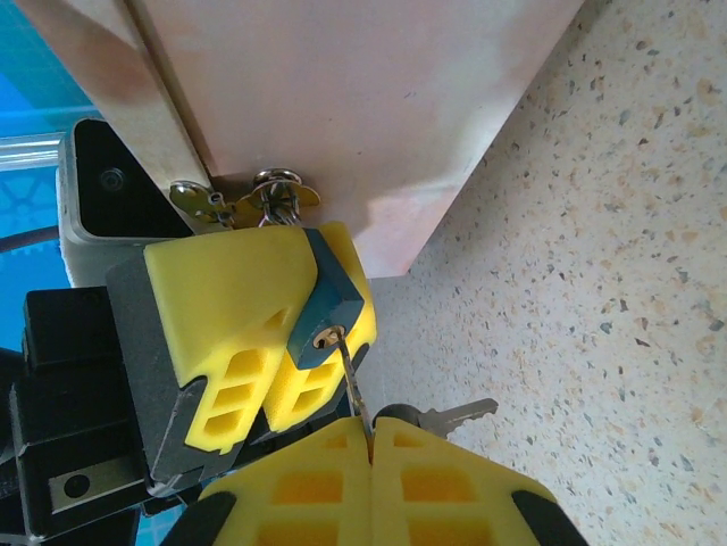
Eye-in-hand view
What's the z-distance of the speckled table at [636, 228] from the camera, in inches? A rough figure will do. 4 in.
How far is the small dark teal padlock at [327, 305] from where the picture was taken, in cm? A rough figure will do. 10 cm.
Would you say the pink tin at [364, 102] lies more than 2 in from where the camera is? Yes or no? Yes.
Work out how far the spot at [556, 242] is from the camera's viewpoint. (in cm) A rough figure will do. 14 cm.
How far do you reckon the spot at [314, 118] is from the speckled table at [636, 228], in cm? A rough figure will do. 8 cm.
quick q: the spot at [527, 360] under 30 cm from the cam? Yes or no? Yes.
